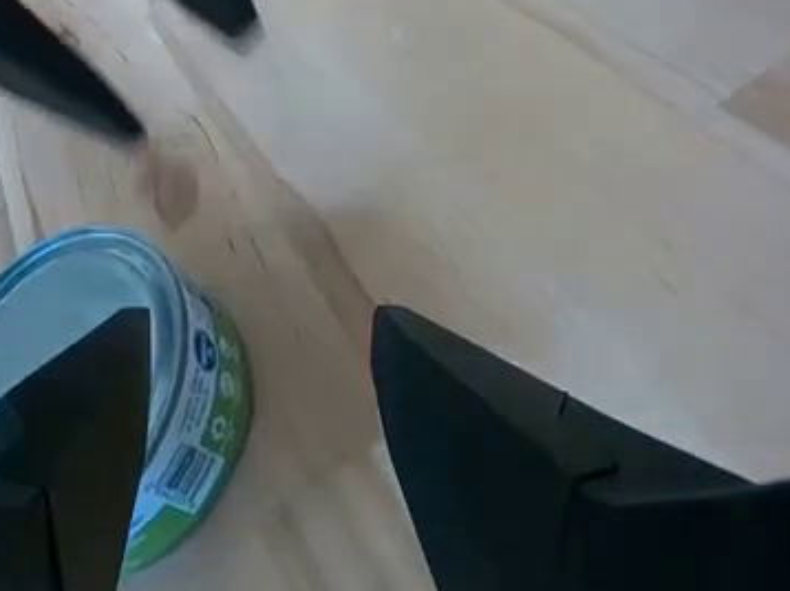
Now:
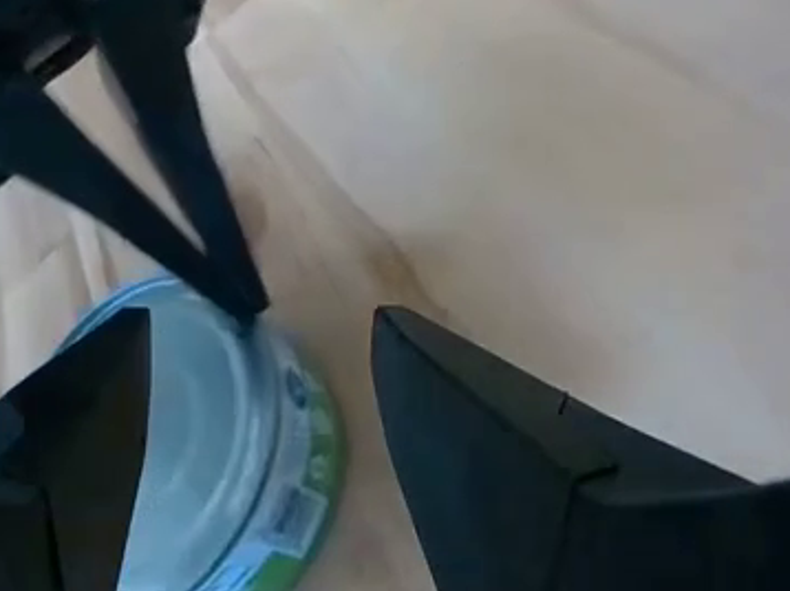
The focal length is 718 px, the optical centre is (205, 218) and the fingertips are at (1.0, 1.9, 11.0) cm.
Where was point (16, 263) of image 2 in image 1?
out of view
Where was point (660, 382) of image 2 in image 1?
[577, 357]
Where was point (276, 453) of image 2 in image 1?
[175, 411]
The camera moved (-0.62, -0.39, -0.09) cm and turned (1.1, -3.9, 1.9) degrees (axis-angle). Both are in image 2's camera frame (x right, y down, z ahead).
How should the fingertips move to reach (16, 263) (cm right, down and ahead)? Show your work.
Match in image 1: out of view, so can't triangulate
Depth by eye ≈ 31.0 cm
Right of the camera = (x - centre x) * depth / focal length = (16 - 205) * 31.0 / 718 = -8.2 cm
Down from the camera = (y - centre y) * depth / focal length = (263 - 218) * 31.0 / 718 = 1.9 cm
Offset = (right, down, depth) - fingertips = (-8.2, 1.9, 31.0) - (1.0, 1.9, 11.0) = (-9.2, 0.0, 20.0) cm
Would the fingertips close on that exact spot? no
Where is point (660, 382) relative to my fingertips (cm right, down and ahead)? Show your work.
Match in image 1: (577, 357)
Lens distortion: too large to triangulate
Depth by eye ≈ 13.9 cm
Right of the camera = (x - centre x) * depth / focal length = (660 - 205) * 13.9 / 718 = 8.8 cm
Down from the camera = (y - centre y) * depth / focal length = (382 - 218) * 13.9 / 718 = 3.2 cm
Offset = (right, down, depth) - fingertips = (8.8, 3.2, 13.9) - (1.0, 1.9, 11.0) = (7.8, 1.3, 2.9) cm
Would the fingertips close on that exact spot? no
